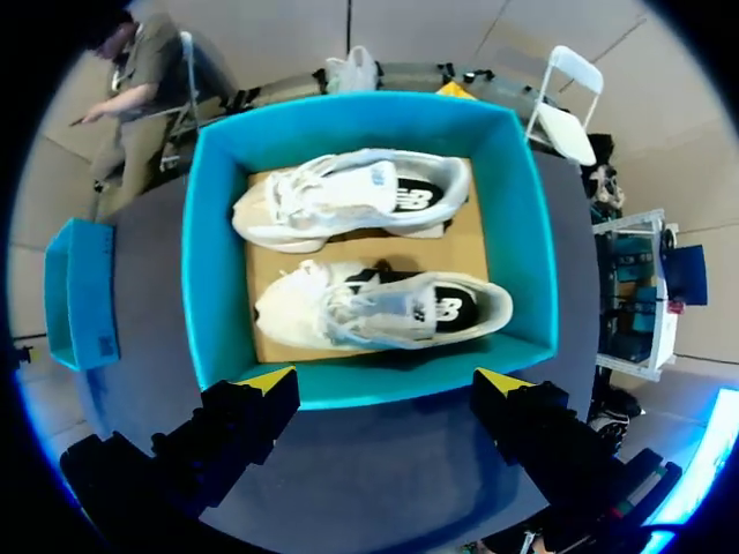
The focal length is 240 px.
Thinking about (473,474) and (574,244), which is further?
(574,244)

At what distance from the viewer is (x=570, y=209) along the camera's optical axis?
38.1cm

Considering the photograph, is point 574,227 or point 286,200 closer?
point 286,200

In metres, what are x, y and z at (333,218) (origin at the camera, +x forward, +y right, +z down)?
(0.230, -0.052, -0.064)

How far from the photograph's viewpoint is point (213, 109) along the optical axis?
38.63 inches

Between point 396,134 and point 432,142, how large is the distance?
0.188ft

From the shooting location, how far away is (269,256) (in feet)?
1.021

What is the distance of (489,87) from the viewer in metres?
1.230

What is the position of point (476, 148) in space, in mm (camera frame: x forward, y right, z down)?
(314, 139, -208)

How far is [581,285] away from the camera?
37.6cm

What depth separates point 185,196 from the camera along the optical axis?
300 millimetres

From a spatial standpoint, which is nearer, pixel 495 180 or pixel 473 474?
pixel 495 180

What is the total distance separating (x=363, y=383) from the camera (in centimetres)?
22.1

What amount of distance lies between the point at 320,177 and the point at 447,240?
19.6 centimetres

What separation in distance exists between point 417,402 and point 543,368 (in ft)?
0.805

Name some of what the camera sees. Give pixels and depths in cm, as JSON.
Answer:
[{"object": "box", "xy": [525, 231], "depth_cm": 24.8}]

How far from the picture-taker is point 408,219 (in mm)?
245

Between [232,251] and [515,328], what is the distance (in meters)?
0.383
